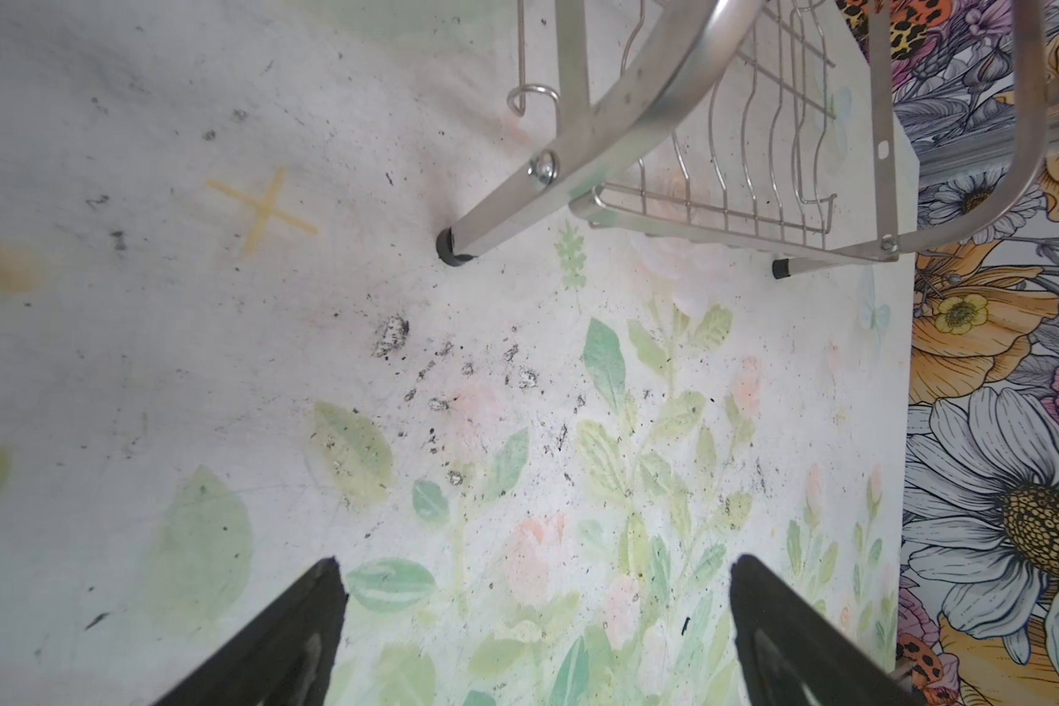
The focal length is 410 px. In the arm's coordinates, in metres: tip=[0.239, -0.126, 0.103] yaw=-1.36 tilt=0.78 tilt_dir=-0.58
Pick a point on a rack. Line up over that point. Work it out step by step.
Rack: pixel (742, 188)
Spot straight below the gripper: (406, 491)
Error right in the image: about 0.266 m
Error up in the image: about 0.186 m
Image right, in the arm's axes = (cos(yaw), sin(yaw)) = (cos(-1.36), sin(-1.36)) = (0.209, -0.978)
Image up, in the arm's axes = (-sin(yaw), cos(yaw)) = (0.978, 0.209)
Move = error right * image right + error up * image up = 0.266 * (0.209, -0.978) + 0.186 * (0.978, 0.209) = (0.238, -0.221) m
Goal = tip + move = (0.239, -0.126) + (0.238, -0.221) = (0.477, -0.347) m
Distance to move = sqrt(0.238^2 + (-0.221)^2) = 0.325 m
Lined up before the move (within 0.02 m)? 0.325 >= 0.02, so no
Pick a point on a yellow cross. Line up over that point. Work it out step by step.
Yellow cross: pixel (265, 205)
Spot straight below the gripper: (406, 491)
Error right in the image: about -0.052 m
Error up in the image: about 0.101 m
Image right, in the arm's axes = (cos(yaw), sin(yaw)) = (cos(-1.36), sin(-1.36)) = (0.209, -0.978)
Image up, in the arm's axes = (-sin(yaw), cos(yaw)) = (0.978, 0.209)
Move = error right * image right + error up * image up = -0.052 * (0.209, -0.978) + 0.101 * (0.978, 0.209) = (0.088, 0.072) m
Goal = tip + move = (0.239, -0.126) + (0.088, 0.072) = (0.327, -0.054) m
Distance to move = sqrt(0.088^2 + 0.072^2) = 0.114 m
Lined up before the move (within 0.02 m)? 0.114 >= 0.02, so no
